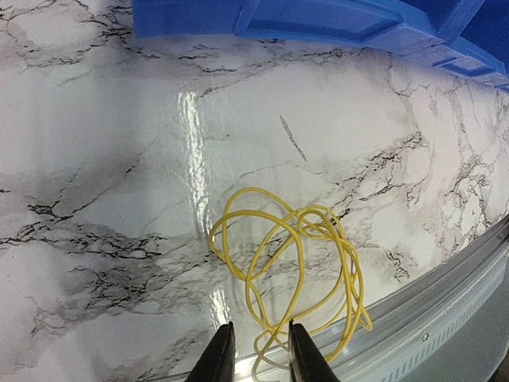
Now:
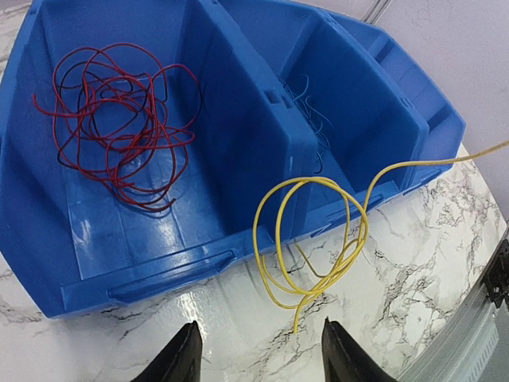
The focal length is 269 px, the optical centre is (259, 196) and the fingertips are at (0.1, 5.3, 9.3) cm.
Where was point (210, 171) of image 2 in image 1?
out of view
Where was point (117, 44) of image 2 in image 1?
out of view
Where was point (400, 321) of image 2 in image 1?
[462, 203]
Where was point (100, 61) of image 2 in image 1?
out of view
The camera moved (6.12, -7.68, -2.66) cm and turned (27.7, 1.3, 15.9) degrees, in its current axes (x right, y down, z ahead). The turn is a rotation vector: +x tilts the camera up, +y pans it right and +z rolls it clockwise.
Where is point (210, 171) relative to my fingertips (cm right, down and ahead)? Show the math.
Match in image 1: out of view, so can't triangulate
Depth by eye ≈ 22.8 cm
Right of the camera = (x - centre x) × depth / focal length = (210 - 259) × 22.8 / 269 = -4.2 cm
Down from the camera = (y - centre y) × depth / focal length = (171 - 196) × 22.8 / 269 = -2.1 cm
Offset = (right, down, depth) - fingertips = (-4.2, -2.1, 22.8) - (0.1, 5.3, 9.3) = (-4.3, -7.4, 13.5) cm
Between the fingers? no
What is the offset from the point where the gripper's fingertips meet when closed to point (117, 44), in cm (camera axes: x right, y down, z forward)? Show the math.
Match in image 1: out of view, so can't triangulate
Depth by eye ≈ 18.4 cm
Right of the camera ≈ -12.2 cm
Down from the camera ≈ -13.0 cm
Offset = (right, down, depth) - fingertips = (-12.2, -13.0, 18.4) - (0.1, 5.3, 9.3) = (-12.3, -18.3, 9.1) cm
Between the fingers? no
